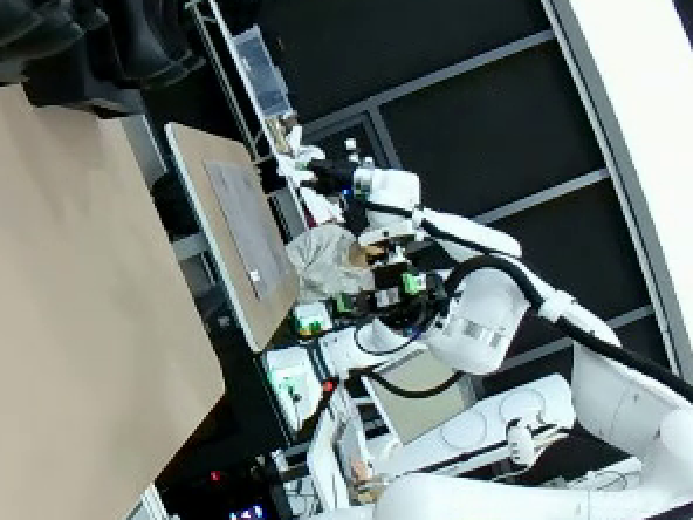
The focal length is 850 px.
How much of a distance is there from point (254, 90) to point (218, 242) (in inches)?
115.63

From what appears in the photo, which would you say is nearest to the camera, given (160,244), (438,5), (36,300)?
(36,300)

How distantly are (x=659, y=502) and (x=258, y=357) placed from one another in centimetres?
126.8

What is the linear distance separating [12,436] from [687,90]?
4489mm

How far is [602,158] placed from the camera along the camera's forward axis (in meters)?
4.681

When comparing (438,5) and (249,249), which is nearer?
(249,249)

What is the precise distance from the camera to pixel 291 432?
2114 mm

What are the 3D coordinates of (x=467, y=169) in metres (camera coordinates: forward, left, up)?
(4.844, -0.699, 0.519)

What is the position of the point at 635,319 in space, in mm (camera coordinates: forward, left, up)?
(4662, -1660, -319)

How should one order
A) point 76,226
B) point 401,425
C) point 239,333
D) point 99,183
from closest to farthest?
point 76,226 < point 99,183 < point 239,333 < point 401,425

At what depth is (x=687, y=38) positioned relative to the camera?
14.366ft

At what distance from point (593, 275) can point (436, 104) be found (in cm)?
131.8

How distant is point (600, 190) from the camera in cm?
468.2

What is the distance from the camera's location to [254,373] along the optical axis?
200.6 cm

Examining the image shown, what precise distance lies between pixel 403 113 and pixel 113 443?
4311 mm

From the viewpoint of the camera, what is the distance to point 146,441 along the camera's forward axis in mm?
791

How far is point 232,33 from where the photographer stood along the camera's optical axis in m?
4.939

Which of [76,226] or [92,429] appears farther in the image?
[76,226]

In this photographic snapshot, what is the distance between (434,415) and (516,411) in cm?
33.0

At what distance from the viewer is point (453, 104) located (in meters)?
4.830

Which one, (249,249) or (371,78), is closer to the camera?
(249,249)

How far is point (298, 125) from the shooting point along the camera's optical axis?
16.293 feet

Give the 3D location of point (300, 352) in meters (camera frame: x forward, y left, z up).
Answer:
(2.232, 0.119, -0.244)
